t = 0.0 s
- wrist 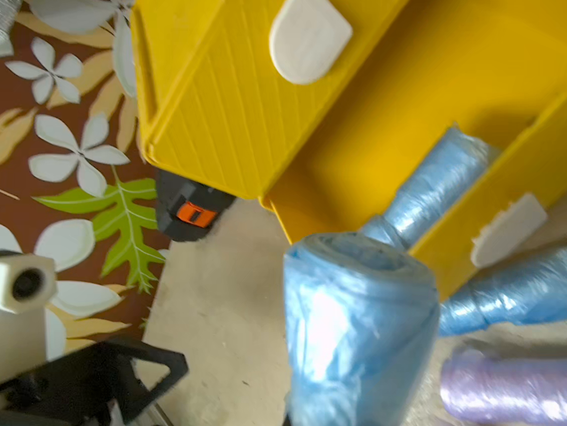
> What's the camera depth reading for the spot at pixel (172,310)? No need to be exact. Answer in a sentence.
As far as I can tell, the spot at pixel (172,310) is 0.64 m from the camera.
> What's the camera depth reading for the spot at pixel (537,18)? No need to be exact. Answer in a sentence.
The estimated depth of the spot at pixel (537,18) from the camera is 0.17 m.
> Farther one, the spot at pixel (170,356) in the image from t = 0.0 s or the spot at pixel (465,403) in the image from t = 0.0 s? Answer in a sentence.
Of the spot at pixel (170,356) in the image from t = 0.0 s and the spot at pixel (465,403) in the image from t = 0.0 s, the more remote from the camera is the spot at pixel (170,356) in the image from t = 0.0 s.
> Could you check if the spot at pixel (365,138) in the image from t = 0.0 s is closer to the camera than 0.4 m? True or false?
True
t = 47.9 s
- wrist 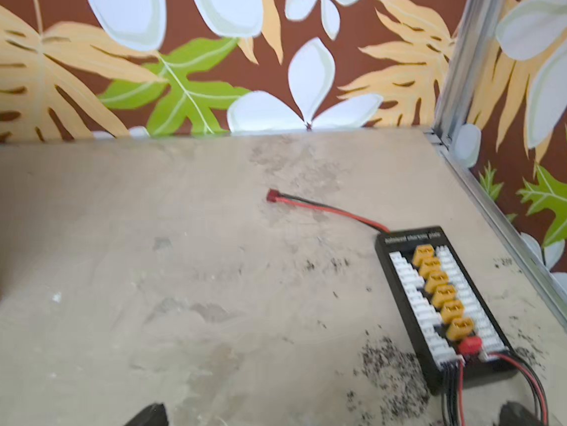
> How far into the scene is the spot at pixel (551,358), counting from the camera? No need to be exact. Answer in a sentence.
Along the camera's viewing axis, the spot at pixel (551,358) is 0.23 m out.
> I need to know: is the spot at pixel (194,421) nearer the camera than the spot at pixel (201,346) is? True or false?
True
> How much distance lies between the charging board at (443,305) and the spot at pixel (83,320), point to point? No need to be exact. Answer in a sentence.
The direct distance between the charging board at (443,305) and the spot at pixel (83,320) works out to 0.28 m.
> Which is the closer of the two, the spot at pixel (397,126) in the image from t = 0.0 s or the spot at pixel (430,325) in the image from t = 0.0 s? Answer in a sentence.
Of the spot at pixel (397,126) in the image from t = 0.0 s and the spot at pixel (430,325) in the image from t = 0.0 s, the shallower in depth is the spot at pixel (430,325) in the image from t = 0.0 s.
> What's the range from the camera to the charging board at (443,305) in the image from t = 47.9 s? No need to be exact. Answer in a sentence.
As far as I can tell, the charging board at (443,305) in the image from t = 47.9 s is 0.25 m from the camera.
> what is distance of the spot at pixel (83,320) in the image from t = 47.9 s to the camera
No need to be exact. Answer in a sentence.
From where the picture was taken, the spot at pixel (83,320) in the image from t = 47.9 s is about 0.28 m away.
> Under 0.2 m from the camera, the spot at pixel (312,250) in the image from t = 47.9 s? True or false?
False
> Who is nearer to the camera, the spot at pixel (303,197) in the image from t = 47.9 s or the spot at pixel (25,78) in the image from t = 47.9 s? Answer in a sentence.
Of the spot at pixel (303,197) in the image from t = 47.9 s and the spot at pixel (25,78) in the image from t = 47.9 s, the one in front from the camera's view is the spot at pixel (303,197) in the image from t = 47.9 s.
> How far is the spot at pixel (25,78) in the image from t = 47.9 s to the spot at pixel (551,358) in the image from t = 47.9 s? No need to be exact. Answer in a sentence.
Taking depth into account, the spot at pixel (25,78) in the image from t = 47.9 s and the spot at pixel (551,358) in the image from t = 47.9 s are 0.61 m apart.
